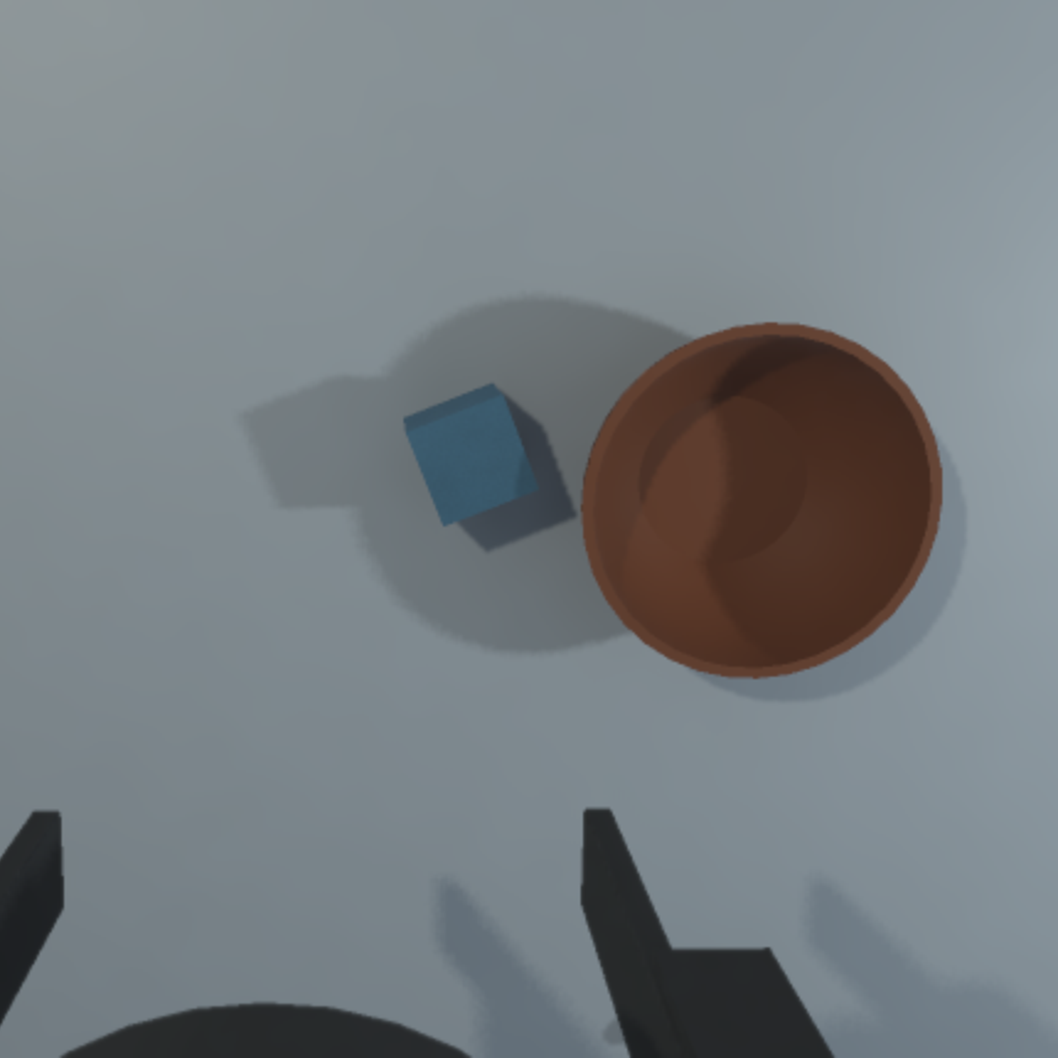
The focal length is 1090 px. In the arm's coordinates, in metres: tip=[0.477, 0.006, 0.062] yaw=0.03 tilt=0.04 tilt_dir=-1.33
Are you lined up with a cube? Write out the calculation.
Cube: pixel (471, 453)
Where the gripper would land: (349, 590)
Offset right in the image ≈ 0.032 m
Offset up in the image ≈ 0.045 m
Image right, in the arm's axes = (cos(yaw), sin(yaw)) = (cos(0.03), sin(0.03)) = (1.000, 0.030)
Image up, in the arm's axes = (-sin(yaw), cos(yaw)) = (-0.030, 1.000)
Move = offset right × image right + offset up × image up = 0.032 × (1.000, 0.030) + 0.045 × (-0.030, 1.000) = (0.031, 0.046) m
Goal = tip + move = (0.477, 0.006) + (0.031, 0.046) = (0.508, 0.052) m
Length of the move = √(0.031² + 0.046²) = 0.055 m
Lined up (within 0.02 m)? 0.055 ≥ 0.02, so no
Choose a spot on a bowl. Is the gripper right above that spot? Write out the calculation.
Bowl: pixel (761, 500)
Where the gripper would land: (349, 590)
Offset right in the image ≈ 0.119 m
Offset up in the image ≈ 0.027 m
Image right, in the arm's axes = (cos(yaw), sin(yaw)) = (cos(0.03), sin(0.03)) = (1.000, 0.030)
Image up, in the arm's axes = (-sin(yaw), cos(yaw)) = (-0.030, 1.000)
Move = offset right × image right + offset up × image up = 0.119 × (1.000, 0.030) + 0.027 × (-0.030, 1.000) = (0.118, 0.031) m
Goal = tip + move = (0.477, 0.006) + (0.118, 0.031) = (0.595, 0.037) m
Length of the move = √(0.118² + 0.031²) = 0.122 m
Lined up (within 0.02 m)? 0.122 ≥ 0.02, so no
